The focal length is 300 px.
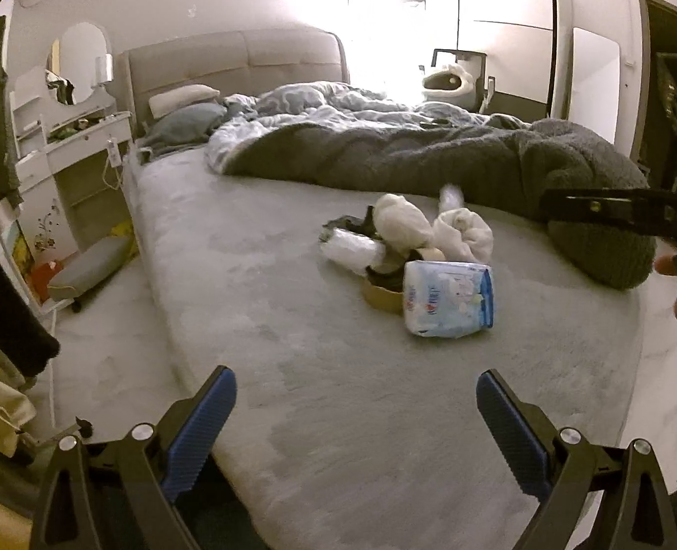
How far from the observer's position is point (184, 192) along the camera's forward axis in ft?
1.854

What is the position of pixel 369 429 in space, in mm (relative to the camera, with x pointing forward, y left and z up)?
(171, -18, -96)

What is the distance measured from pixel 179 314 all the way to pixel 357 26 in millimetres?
2596

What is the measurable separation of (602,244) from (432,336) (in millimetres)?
247

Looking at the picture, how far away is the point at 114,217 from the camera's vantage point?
1.355 metres

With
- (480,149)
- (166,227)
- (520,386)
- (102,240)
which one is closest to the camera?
(520,386)

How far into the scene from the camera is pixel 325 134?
500 mm

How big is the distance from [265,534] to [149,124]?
172.6 centimetres

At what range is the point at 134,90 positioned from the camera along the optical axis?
110.9 centimetres

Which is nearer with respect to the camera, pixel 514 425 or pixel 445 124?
pixel 514 425

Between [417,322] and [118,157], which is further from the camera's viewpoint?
[118,157]

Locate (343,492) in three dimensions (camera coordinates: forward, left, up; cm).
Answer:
(14.1, -0.1, -12.4)

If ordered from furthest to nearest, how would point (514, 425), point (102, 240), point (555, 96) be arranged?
1. point (555, 96)
2. point (102, 240)
3. point (514, 425)

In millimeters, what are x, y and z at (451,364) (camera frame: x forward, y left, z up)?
(203, -82, -65)

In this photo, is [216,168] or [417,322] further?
[216,168]

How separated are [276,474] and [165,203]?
1.852 feet

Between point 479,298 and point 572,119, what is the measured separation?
233.7 cm

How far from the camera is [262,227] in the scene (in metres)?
0.397

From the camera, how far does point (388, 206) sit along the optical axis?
0.285 m

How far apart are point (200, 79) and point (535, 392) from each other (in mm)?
1886

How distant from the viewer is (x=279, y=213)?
0.427 m

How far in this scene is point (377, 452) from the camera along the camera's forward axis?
158 millimetres

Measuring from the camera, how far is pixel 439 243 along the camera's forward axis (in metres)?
0.287
